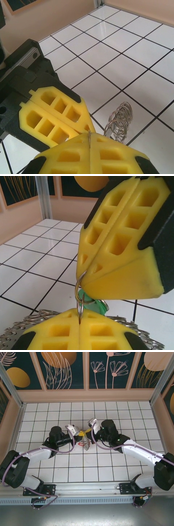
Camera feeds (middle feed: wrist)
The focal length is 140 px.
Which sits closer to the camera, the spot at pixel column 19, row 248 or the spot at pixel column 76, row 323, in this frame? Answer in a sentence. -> The spot at pixel column 76, row 323 is closer.
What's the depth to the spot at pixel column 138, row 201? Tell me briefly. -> Depth: 71 mm.
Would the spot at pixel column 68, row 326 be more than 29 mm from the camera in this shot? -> Yes
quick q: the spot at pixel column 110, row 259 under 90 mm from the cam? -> Yes
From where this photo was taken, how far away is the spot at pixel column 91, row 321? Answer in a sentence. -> I'd say 74 mm.
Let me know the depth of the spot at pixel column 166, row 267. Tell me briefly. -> Maybe 66 mm.
